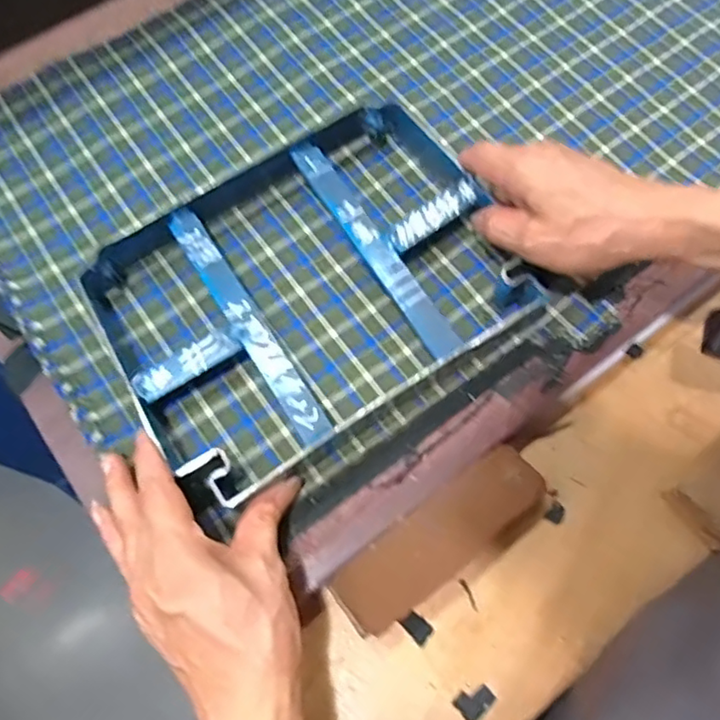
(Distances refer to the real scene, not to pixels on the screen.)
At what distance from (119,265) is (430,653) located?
12.83 inches

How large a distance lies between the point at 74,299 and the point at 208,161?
5.71 inches

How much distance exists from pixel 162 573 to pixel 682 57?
21.43 inches

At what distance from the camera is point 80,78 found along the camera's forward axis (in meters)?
0.491

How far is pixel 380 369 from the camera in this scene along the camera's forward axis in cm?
39.9

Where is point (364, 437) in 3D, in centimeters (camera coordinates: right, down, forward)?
(0.3, 4.9, 38.2)

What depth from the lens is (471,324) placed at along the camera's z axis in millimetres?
407

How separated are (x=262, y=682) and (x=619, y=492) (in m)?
0.259

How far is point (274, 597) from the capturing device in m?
0.308

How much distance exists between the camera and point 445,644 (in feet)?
1.232

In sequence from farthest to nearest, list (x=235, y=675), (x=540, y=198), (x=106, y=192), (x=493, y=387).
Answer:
(x=106, y=192), (x=493, y=387), (x=540, y=198), (x=235, y=675)

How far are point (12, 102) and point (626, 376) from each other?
527 mm

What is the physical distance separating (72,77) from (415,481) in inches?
16.72

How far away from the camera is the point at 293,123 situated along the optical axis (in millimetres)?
471

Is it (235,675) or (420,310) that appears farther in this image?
(420,310)

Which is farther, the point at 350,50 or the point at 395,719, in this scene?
the point at 350,50

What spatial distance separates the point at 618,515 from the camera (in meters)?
0.400

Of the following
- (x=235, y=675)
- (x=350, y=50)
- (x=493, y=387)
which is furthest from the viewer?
(x=350, y=50)

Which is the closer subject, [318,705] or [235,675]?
[235,675]

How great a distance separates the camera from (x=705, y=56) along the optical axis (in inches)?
19.39

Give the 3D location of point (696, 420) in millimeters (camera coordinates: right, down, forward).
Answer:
(237, 42, 423)

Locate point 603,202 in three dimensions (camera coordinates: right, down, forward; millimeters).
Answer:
(137, -89, 339)

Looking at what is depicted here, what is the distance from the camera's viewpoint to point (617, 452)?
0.416 meters
